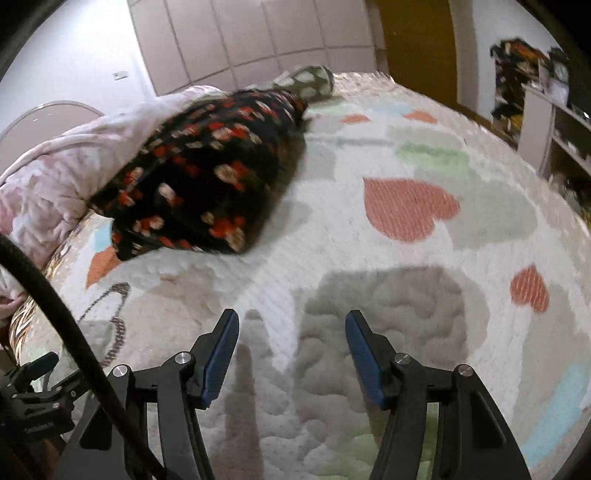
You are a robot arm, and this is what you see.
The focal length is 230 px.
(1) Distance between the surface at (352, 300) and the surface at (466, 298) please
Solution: roughly 3.1 inches
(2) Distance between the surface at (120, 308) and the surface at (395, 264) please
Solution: roughly 9.7 inches
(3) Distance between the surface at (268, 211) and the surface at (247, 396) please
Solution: roughly 6.3 inches
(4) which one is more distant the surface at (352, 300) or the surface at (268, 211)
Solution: the surface at (268, 211)
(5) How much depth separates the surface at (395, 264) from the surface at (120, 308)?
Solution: roughly 1.1 inches
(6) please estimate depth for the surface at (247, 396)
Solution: roughly 4.2 inches
